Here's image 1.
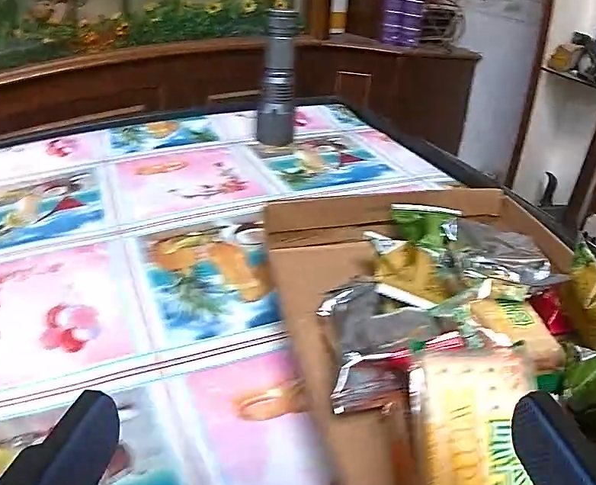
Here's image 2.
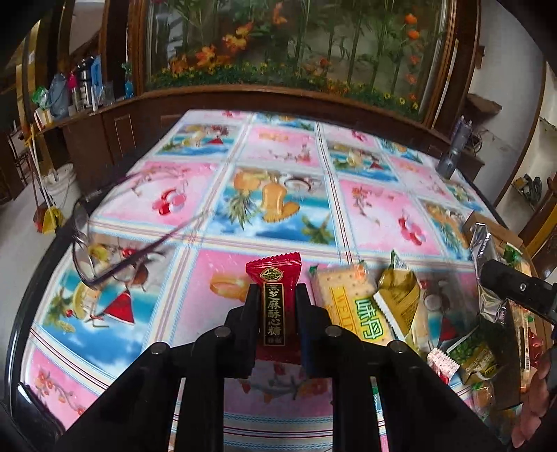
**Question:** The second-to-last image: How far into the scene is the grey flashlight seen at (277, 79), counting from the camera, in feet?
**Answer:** 1.6 ft

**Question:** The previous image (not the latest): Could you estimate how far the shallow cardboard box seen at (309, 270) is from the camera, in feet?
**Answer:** 1.1 ft

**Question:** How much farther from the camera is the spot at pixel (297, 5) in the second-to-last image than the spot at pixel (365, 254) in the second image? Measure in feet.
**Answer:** 3.8 ft

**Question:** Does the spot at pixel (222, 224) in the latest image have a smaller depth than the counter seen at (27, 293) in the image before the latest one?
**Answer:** yes

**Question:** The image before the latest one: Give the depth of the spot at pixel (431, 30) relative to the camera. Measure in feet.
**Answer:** 4.9 ft

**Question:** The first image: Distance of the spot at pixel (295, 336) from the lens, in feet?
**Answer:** 0.9 ft

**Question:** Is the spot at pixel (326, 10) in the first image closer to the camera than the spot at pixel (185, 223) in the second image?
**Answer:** no

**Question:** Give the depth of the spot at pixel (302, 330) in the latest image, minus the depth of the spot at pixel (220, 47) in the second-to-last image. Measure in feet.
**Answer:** -3.8 ft

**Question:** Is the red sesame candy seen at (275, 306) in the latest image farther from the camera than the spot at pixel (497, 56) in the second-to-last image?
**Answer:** no

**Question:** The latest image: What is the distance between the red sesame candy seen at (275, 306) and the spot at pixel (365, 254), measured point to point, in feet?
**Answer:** 0.4 ft

